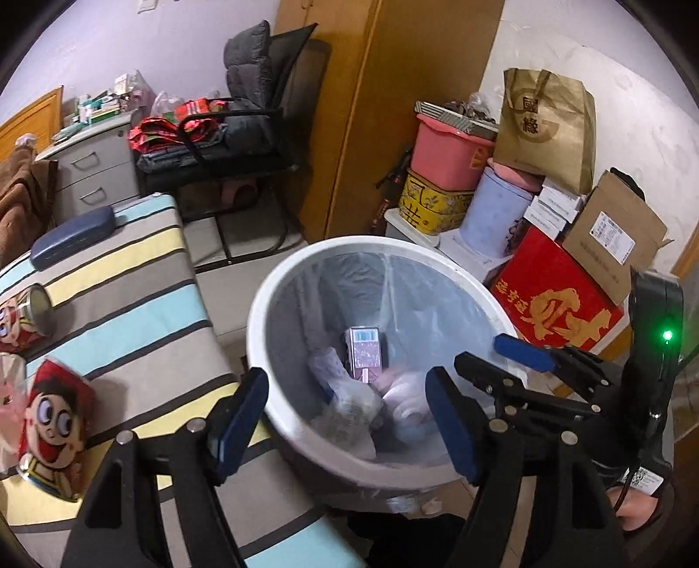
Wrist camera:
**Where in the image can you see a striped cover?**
(131, 297)

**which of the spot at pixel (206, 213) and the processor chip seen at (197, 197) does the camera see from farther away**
processor chip not visible

